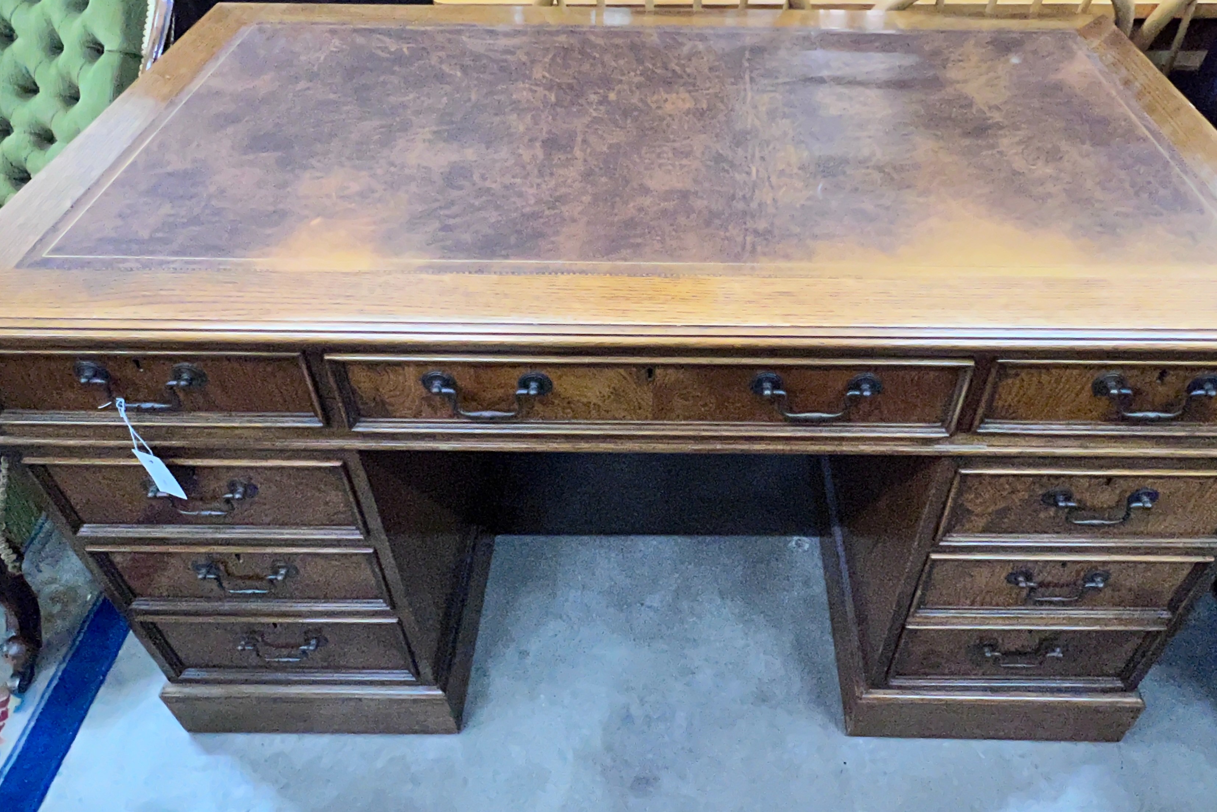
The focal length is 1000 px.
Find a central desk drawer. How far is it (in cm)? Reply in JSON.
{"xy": [653, 391], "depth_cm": 95.5}
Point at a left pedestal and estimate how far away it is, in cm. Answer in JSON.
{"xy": [290, 579], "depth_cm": 120.0}
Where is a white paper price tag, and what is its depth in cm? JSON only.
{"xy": [150, 458], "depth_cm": 100.5}
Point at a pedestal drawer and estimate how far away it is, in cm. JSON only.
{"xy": [1158, 397], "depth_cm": 95.8}
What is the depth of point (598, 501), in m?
1.781
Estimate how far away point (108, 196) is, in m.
1.018
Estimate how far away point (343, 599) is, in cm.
123.3
